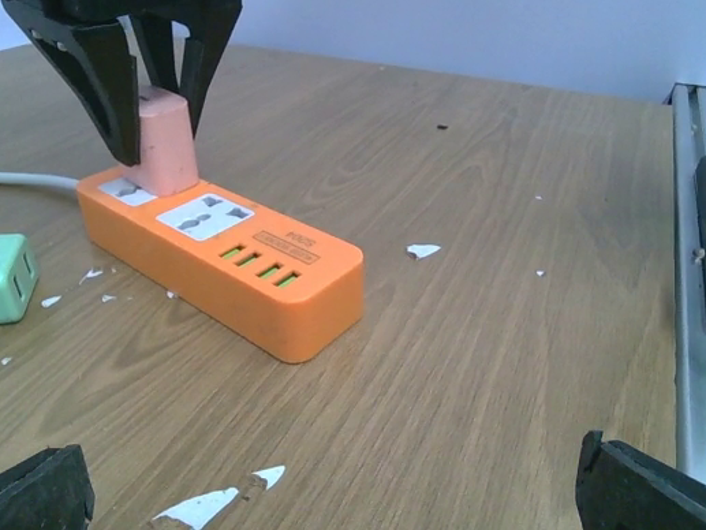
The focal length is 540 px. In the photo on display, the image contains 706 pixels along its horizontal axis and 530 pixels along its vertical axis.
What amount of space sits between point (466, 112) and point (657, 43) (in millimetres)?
219

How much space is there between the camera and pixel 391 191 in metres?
0.338

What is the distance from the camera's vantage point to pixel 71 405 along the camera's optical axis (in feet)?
0.627

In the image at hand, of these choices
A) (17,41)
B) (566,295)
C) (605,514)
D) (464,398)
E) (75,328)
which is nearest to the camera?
(605,514)

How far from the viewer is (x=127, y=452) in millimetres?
175

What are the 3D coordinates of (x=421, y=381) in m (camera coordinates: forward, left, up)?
(0.208, -0.026, -0.045)

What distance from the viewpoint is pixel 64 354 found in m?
0.212

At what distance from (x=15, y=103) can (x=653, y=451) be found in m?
0.530

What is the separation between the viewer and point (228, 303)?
21.9 centimetres

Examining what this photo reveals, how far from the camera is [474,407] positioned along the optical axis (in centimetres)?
19.7

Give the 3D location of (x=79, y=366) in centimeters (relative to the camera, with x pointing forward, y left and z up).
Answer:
(20.7, 10.9, -4.1)

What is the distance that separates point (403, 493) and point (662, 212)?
25.5 cm

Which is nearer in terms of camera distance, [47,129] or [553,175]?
[553,175]

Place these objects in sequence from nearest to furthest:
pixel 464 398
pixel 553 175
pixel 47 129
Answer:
1. pixel 464 398
2. pixel 553 175
3. pixel 47 129

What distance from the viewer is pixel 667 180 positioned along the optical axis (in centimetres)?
36.3

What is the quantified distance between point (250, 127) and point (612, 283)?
0.286 meters

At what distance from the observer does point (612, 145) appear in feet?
1.357

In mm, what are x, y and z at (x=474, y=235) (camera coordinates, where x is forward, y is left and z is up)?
(299, -67, 16)

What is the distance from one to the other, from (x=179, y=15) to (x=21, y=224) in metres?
0.153

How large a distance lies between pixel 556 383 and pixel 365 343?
7.7 cm

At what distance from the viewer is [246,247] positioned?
223mm

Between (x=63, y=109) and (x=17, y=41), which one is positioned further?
(x=17, y=41)

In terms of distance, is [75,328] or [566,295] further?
[566,295]
